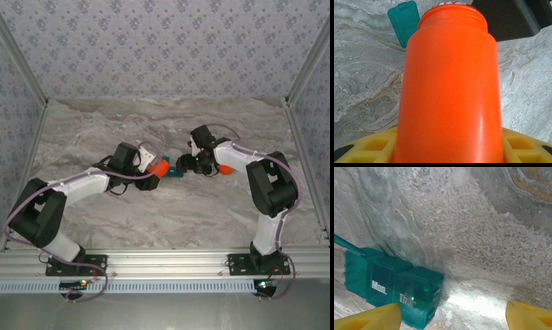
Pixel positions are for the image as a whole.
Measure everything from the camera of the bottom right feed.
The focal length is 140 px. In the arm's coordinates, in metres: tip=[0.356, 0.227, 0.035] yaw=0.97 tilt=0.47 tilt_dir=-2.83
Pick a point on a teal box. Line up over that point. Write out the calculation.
Teal box: pixel (394, 284)
Spot straight below the gripper: (462, 296)
Error right in the image ≈ -0.043 m
Error up in the image ≈ 0.014 m
Image right, in the arm's axes = (cos(yaw), sin(yaw)) = (cos(0.97), sin(0.97)) = (0.565, 0.825)
Image up, in the arm's axes = (-sin(yaw), cos(yaw)) = (-0.825, 0.565)
Move = error right · image right + error up · image up = -0.043 · (0.565, 0.825) + 0.014 · (-0.825, 0.565) = (-0.036, -0.028) m
Target = tip + move = (0.356, 0.227) + (-0.036, -0.028) = (0.320, 0.199) m
Length of the move = √((-0.036)² + (-0.028)²) = 0.046 m
Lined up before the move (within 0.02 m)? 0.046 ≥ 0.02, so no
